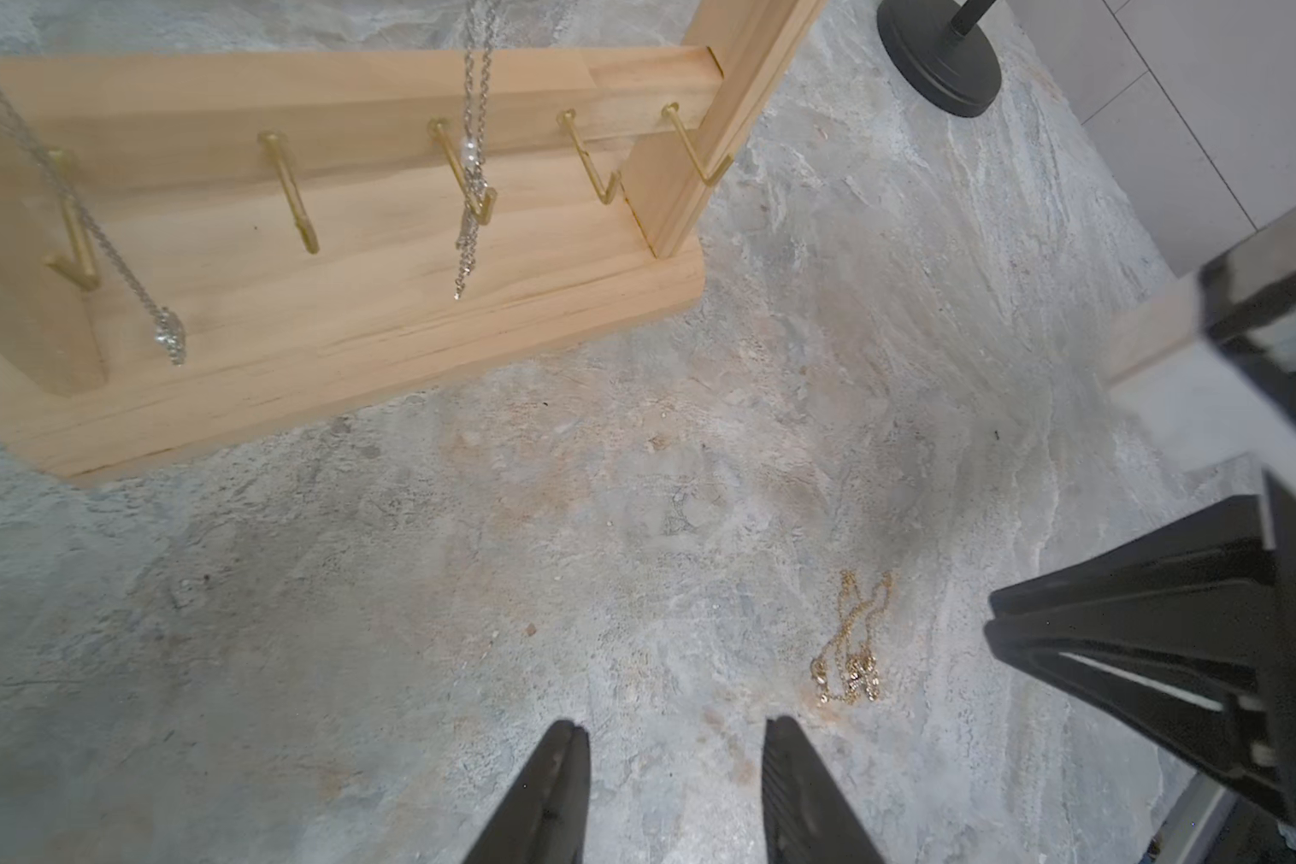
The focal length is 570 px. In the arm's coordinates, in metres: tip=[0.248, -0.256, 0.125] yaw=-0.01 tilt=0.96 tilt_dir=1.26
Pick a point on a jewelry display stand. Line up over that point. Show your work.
Jewelry display stand: at (264, 177)
Going straight down, the gripper lands at: (541, 715)
Offset right in the picture: about -0.095 m
Offset up in the picture: about 0.118 m
Picture right, in the arm's axes = (cos(yaw), sin(yaw)) = (cos(-0.01), sin(-0.01)) = (1.000, -0.010)
Picture up, in the arm's axes = (-sin(yaw), cos(yaw)) = (0.010, 1.000)
Move = offset right * picture right + offset up * picture up = -0.095 * (1.000, -0.010) + 0.118 * (0.010, 1.000) = (-0.094, 0.119) m
Target = tip + move = (0.248, -0.256) + (-0.094, 0.119) = (0.154, -0.137) m
Length of the move = sqrt((-0.094)^2 + 0.119^2) = 0.152 m
Lined up before the move (within 0.02 m)? 0.152 >= 0.02, so no
